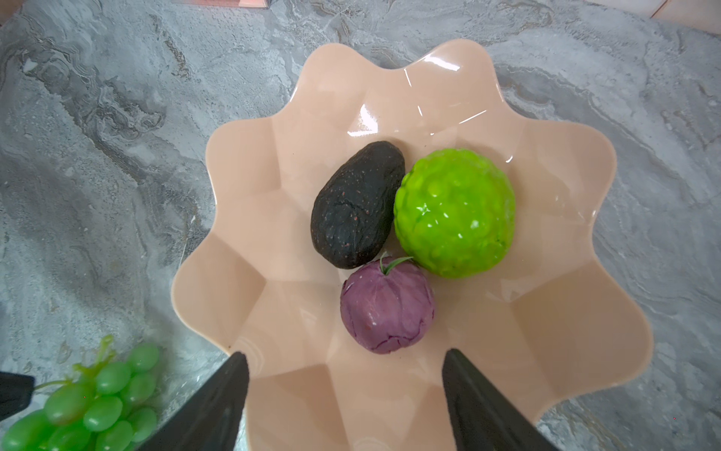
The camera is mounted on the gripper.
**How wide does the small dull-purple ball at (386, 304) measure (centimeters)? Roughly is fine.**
6 cm

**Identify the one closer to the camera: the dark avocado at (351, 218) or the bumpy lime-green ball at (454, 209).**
the bumpy lime-green ball

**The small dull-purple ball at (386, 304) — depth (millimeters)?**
140 mm

